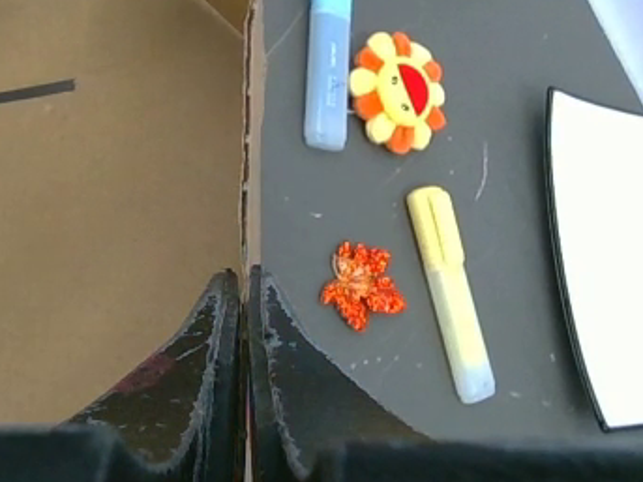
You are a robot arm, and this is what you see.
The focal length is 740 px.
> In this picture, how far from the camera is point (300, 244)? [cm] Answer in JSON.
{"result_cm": 37}
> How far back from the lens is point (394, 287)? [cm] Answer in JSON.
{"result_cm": 40}
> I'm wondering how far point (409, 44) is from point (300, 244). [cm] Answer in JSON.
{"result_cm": 14}
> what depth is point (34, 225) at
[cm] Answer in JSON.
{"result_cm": 20}
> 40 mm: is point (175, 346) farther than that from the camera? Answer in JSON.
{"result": true}
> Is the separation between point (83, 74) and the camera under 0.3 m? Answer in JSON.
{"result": true}
